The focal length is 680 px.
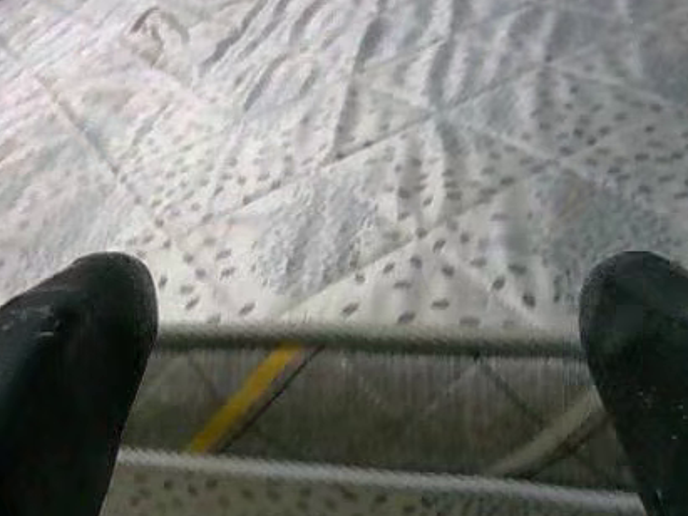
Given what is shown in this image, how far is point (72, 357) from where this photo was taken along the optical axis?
0.07 m

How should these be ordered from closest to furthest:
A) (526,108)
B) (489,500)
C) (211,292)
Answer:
1. (489,500)
2. (211,292)
3. (526,108)

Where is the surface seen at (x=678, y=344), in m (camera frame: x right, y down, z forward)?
(0.037, 0.010, 0.076)

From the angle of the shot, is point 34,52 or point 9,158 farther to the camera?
point 34,52

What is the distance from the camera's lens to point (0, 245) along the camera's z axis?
1.388ft

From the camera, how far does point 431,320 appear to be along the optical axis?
12.01 inches

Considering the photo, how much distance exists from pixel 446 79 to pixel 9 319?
456mm

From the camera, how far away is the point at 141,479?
1.184 ft

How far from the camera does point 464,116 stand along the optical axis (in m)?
0.45

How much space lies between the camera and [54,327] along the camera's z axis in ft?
0.23

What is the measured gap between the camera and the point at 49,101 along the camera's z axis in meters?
0.61

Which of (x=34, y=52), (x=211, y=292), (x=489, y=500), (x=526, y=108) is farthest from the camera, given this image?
(x=34, y=52)

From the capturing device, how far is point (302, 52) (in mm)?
584

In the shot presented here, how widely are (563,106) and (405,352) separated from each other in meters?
0.22

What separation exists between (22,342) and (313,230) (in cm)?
30.7

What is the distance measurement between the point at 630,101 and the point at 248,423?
0.30 m

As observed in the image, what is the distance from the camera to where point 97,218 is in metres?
0.43

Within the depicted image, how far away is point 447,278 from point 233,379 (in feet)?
0.37

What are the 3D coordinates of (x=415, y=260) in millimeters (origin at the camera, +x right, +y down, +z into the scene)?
(35, 1, 338)

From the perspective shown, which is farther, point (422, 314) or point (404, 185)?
point (404, 185)

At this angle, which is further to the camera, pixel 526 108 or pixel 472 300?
pixel 526 108

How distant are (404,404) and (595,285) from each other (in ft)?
0.69

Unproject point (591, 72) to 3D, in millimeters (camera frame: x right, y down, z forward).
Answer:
(170, -127, 468)
